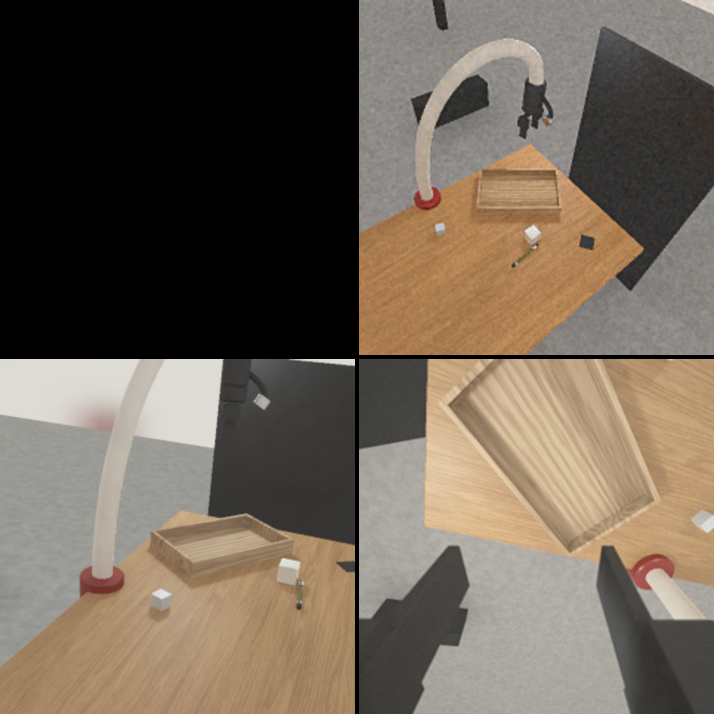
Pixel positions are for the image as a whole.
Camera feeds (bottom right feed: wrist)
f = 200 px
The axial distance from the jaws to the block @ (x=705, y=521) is 26 cm.
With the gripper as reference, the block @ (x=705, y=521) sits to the right.
